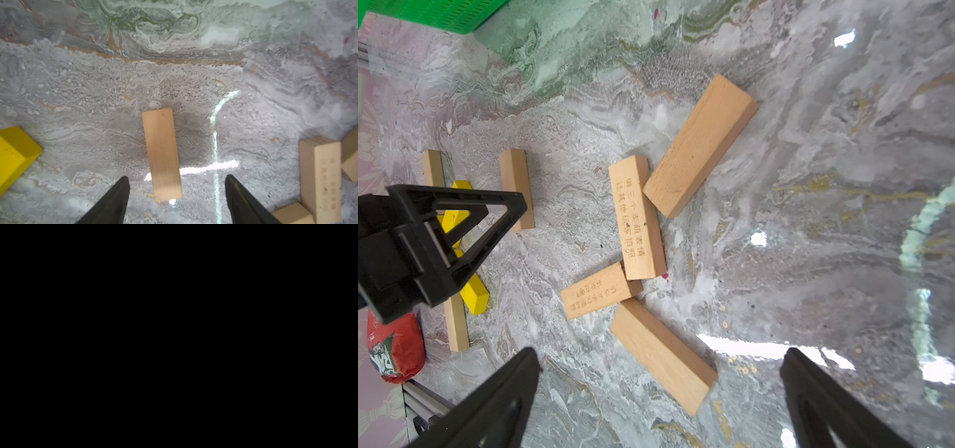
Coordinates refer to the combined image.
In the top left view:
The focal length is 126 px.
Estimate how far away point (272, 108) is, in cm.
11.9
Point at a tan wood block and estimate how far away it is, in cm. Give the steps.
Position in the image: (161, 153)
Opposite edges: (156, 109), (169, 199)
Size in the image = √((169 − 156)² + (199 − 109)²) = 91 px
Physical size ≈ 7.4 cm
Distance = focal length × physical size / size in the image = 126 × 7.4 / 91 = 10.2 cm
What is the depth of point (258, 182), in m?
0.13
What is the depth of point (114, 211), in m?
0.08
